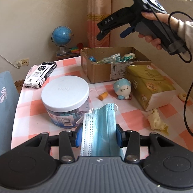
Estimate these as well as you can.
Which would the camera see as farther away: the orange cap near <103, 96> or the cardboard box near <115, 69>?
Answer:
cardboard box
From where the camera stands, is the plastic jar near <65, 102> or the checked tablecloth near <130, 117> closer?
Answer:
plastic jar
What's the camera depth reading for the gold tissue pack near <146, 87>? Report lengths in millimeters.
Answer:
240
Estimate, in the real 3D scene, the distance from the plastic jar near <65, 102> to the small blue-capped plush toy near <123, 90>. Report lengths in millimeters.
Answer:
149
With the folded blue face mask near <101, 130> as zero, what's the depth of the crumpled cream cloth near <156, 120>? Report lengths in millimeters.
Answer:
78
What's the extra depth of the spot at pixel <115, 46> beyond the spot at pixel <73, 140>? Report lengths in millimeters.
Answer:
722
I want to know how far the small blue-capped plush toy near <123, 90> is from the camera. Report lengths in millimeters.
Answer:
272
